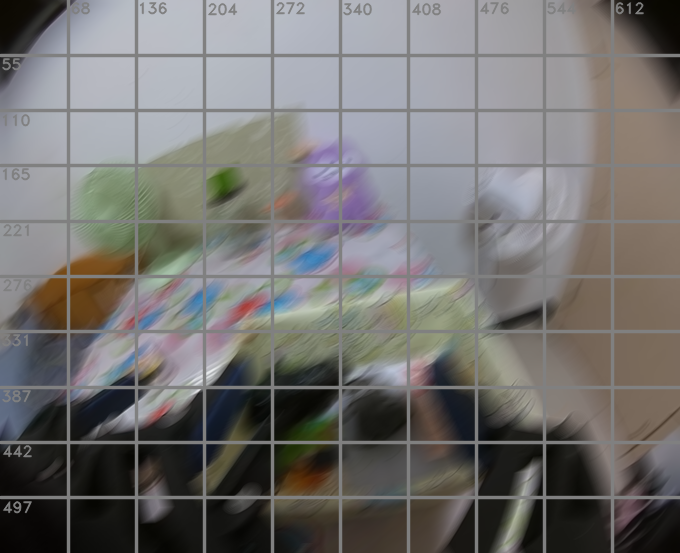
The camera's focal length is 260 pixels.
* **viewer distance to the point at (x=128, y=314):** 17.6 inches.
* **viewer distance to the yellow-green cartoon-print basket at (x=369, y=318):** 8.5 inches.
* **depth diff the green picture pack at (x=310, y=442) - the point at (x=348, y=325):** -1.5 inches.
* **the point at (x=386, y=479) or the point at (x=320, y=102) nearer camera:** The point at (x=386, y=479).
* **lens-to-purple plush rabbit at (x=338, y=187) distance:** 20.3 inches.
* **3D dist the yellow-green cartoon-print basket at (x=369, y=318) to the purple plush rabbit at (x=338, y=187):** 15.1 inches.
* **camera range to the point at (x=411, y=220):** 28.0 inches.
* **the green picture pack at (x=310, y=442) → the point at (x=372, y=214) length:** 20.4 inches.
